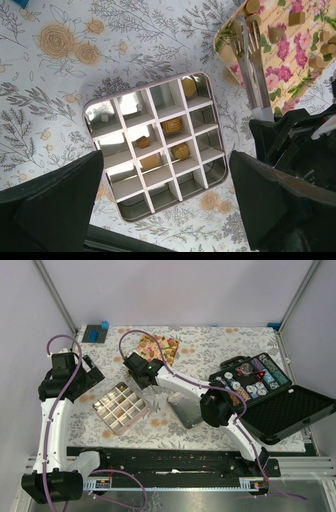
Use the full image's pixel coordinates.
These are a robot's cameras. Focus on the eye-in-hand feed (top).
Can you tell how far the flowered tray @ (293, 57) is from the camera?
About 426 millimetres.

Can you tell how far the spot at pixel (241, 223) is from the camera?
About 464 millimetres.

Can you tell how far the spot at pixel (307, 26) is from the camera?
About 424 millimetres.

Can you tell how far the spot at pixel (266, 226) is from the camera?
About 95 millimetres.

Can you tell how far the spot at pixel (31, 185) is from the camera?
About 87 millimetres.

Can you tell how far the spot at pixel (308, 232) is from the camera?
About 66 millimetres.

